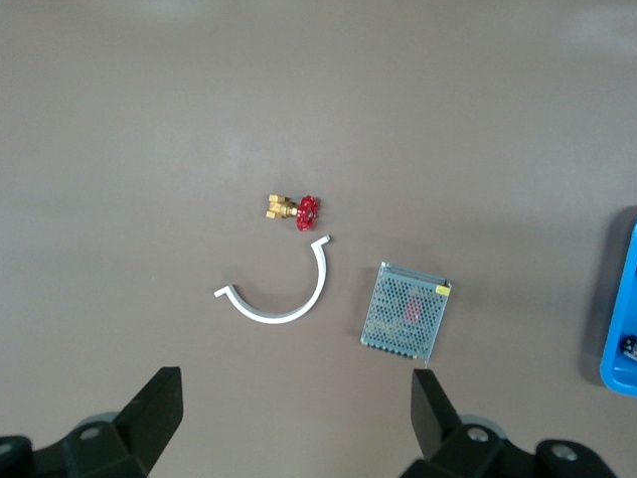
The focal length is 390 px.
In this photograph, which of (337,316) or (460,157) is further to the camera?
(337,316)

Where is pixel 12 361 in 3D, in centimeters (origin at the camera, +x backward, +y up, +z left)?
(-69.7, -22.1, 55.0)

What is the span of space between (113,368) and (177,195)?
327 mm

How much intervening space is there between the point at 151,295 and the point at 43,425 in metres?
0.338

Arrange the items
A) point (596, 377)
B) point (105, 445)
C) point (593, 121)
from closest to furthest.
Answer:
point (105, 445) < point (593, 121) < point (596, 377)

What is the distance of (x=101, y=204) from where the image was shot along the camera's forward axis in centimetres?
63.7

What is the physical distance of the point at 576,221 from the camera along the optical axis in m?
0.543

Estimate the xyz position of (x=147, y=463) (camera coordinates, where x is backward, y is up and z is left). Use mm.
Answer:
(-119, -70, 53)

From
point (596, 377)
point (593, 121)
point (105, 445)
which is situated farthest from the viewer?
point (596, 377)

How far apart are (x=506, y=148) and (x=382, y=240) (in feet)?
0.706

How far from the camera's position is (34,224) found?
65.7cm

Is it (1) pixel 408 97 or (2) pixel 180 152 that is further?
(2) pixel 180 152

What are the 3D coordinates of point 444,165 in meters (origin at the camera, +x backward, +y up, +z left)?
(-0.558, 0.105, -0.180)

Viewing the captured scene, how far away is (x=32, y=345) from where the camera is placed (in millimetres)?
687

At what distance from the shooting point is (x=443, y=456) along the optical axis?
0.093 metres

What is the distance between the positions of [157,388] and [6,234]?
0.723 m

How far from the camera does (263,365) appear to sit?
0.633 meters

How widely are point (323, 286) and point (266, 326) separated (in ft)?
0.380

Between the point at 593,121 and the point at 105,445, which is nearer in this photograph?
the point at 105,445

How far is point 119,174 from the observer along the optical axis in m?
0.626

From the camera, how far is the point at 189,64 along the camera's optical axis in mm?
589

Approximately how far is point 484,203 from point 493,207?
0.014m

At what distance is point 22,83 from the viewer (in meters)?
0.629
